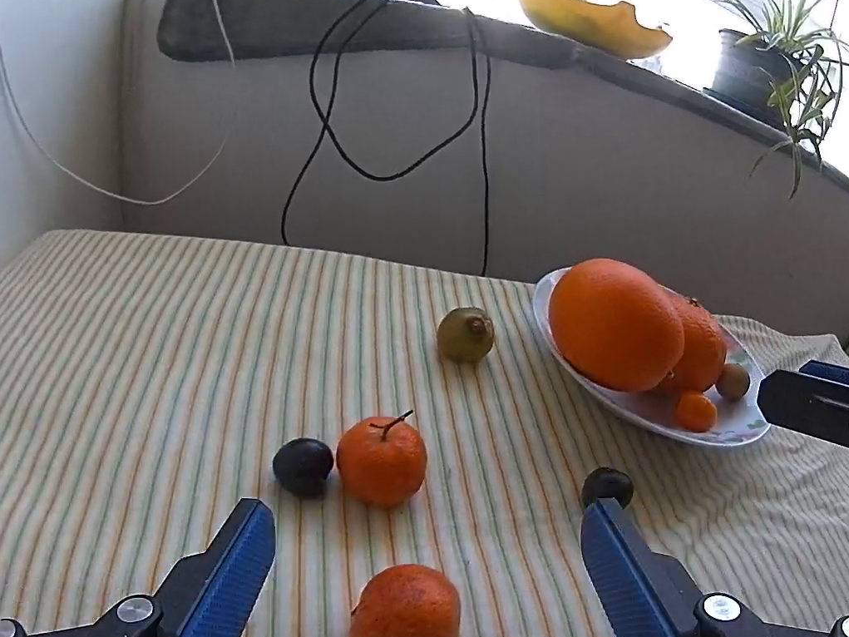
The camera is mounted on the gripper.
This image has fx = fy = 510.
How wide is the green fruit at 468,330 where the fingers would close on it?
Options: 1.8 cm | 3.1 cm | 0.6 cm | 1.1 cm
3.1 cm
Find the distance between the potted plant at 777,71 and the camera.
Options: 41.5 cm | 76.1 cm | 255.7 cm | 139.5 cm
41.5 cm
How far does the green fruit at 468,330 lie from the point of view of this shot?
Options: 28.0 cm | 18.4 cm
28.0 cm
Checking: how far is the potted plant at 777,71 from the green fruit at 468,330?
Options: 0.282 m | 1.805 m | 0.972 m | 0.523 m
0.523 m
